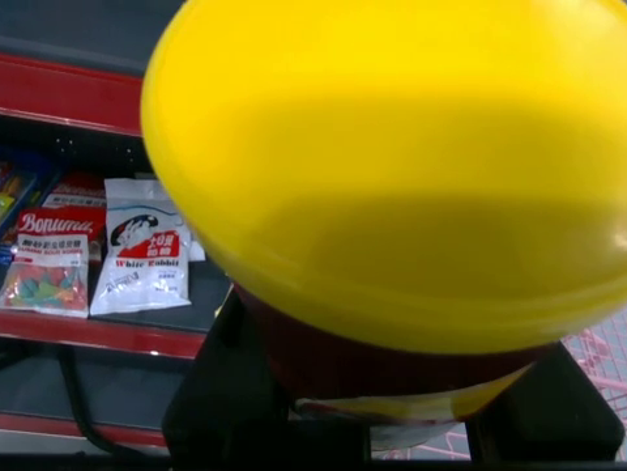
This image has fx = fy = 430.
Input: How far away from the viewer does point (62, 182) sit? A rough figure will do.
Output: 29 inches
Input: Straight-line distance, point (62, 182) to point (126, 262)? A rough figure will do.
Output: 9 inches
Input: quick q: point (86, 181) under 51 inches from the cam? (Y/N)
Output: Y
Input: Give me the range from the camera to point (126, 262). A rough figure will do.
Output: 25 inches
